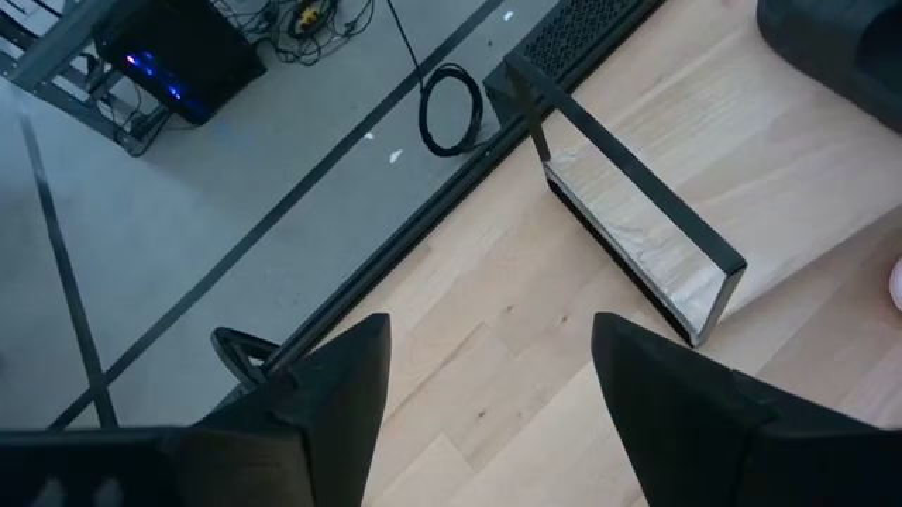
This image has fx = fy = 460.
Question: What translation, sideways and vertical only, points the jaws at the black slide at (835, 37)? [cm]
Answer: right 27.8; up 9.6

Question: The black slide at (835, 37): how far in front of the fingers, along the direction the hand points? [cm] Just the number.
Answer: 28.4

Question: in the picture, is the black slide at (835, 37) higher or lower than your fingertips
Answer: higher

